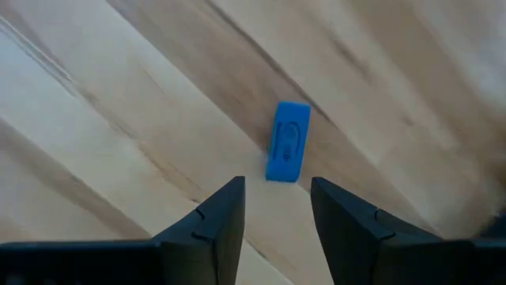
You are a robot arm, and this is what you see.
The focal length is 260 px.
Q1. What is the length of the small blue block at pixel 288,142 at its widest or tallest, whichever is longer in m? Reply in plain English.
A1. Roughly 0.048 meters at its longest.

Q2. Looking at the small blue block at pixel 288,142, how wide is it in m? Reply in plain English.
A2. 0.020 meters

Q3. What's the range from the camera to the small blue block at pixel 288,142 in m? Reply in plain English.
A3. I'd estimate 0.154 meters.

